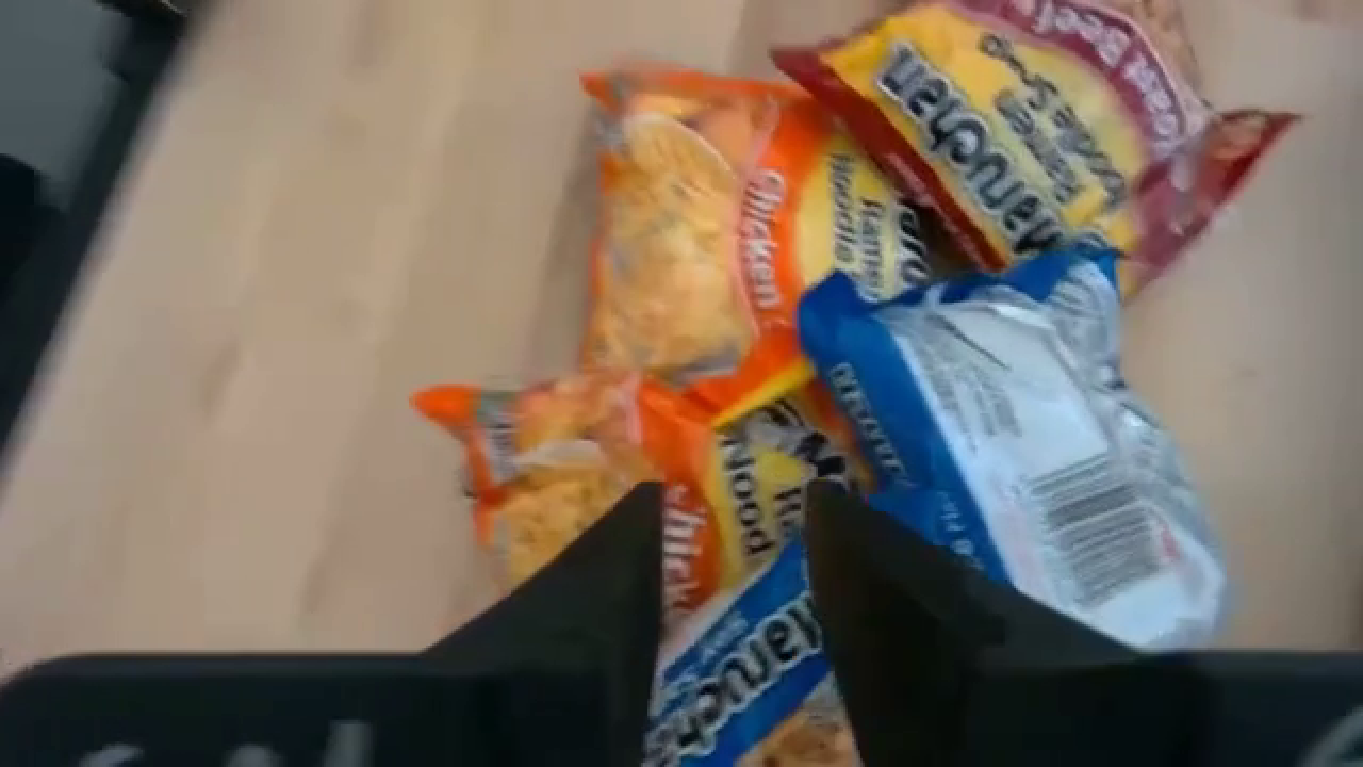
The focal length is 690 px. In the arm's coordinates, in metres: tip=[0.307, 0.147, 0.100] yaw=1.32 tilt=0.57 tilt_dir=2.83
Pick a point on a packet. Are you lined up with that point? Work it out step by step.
Packet: at (1014, 444)
Spot straight below the gripper: (717, 514)
Gap right in the image ≈ 0.060 m
Gap up in the image ≈ 0.014 m
Image right, in the arm's axes = (cos(yaw), sin(yaw)) = (cos(1.32), sin(1.32)) = (0.248, 0.969)
Image up, in the arm's axes = (-sin(yaw), cos(yaw)) = (-0.969, 0.248)
Move = gap right × image right + gap up × image up = 0.060 × (0.248, 0.969) + 0.014 × (-0.969, 0.248) = (0.001, 0.062) m
New position = tip + move = (0.307, 0.147) + (0.001, 0.062) = (0.308, 0.209) m
Distance to move = √(0.001² + 0.062²) = 0.062 m
Lined up (within 0.02 m)? 0.062 ≥ 0.02, so no
